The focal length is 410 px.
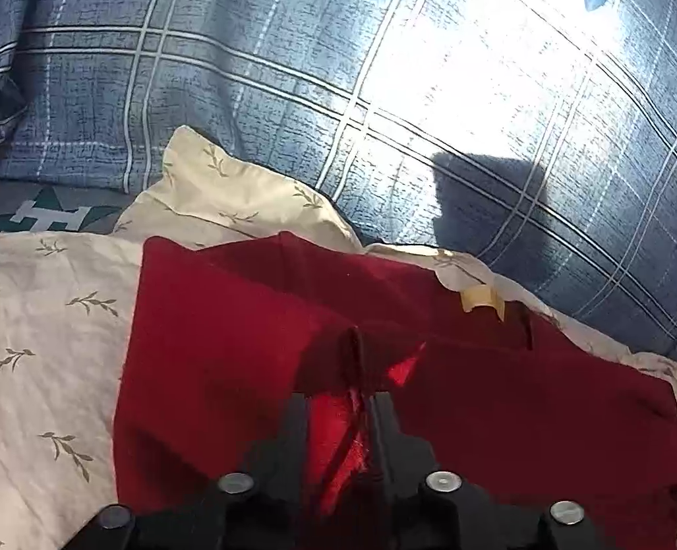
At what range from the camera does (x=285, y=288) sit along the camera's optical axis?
0.678 ft

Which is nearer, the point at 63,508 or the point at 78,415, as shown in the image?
the point at 63,508

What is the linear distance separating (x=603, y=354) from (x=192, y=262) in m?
0.415

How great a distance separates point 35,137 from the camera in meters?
0.233

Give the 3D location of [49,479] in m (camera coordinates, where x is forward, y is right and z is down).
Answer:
(0.115, -0.115, 0.079)

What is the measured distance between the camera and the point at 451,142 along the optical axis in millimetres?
286

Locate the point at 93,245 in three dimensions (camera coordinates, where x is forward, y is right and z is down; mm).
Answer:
(202, -140, -18)

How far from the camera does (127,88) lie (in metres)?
0.229

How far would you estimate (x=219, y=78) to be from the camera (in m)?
0.237

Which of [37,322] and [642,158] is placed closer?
[37,322]

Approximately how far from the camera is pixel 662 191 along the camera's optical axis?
342mm

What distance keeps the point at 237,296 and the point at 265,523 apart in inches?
4.48

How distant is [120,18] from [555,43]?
0.329 meters

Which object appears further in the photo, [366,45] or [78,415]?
[366,45]

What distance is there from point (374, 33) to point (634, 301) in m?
0.421

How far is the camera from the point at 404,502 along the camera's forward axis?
73 mm

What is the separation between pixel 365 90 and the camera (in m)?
0.261
